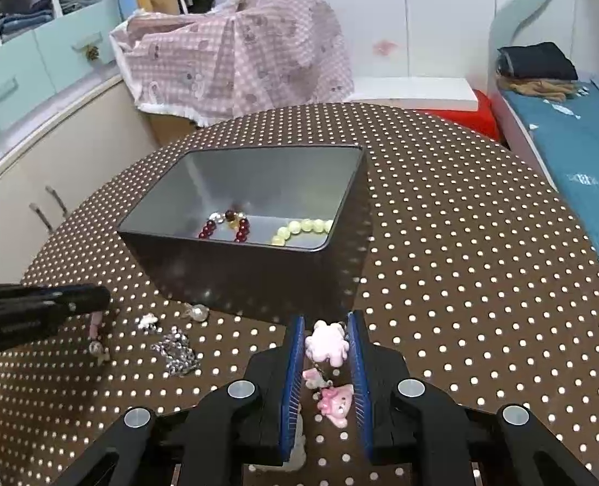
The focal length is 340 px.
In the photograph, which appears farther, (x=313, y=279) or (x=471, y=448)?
(x=313, y=279)

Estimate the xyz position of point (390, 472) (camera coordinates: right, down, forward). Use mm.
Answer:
(41, 107, 127)

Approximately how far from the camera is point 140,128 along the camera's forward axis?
40.46 inches

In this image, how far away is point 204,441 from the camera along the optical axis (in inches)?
2.42

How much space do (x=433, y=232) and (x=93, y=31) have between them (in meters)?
1.221

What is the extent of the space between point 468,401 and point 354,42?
1561mm

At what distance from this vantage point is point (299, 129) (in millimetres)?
395

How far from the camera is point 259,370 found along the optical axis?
9.0cm

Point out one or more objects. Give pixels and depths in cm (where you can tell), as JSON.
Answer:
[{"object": "dark red bead bracelet", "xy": [226, 226]}, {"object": "pale yellow bead bracelet", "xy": [301, 230]}, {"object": "pink flower charm", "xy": [326, 345], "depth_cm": 13.6}, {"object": "cloth-covered box", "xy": [235, 49], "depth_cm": 76.9}, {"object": "metal box", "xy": [241, 259], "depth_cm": 16.6}, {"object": "round brown dotted table", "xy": [466, 264], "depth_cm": 20.4}]

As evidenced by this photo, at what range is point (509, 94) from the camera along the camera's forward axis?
1041mm

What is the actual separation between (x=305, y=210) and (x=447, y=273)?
11.4 cm

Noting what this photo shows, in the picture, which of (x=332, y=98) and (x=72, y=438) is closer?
(x=72, y=438)

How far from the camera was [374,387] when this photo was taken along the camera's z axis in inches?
3.14

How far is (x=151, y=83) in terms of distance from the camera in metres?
0.915

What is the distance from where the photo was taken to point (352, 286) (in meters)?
0.197

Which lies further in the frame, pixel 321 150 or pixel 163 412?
pixel 321 150

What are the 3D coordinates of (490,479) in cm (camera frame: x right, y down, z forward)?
(4.2, 5.4, 5.3)

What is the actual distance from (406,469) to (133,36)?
1.238m
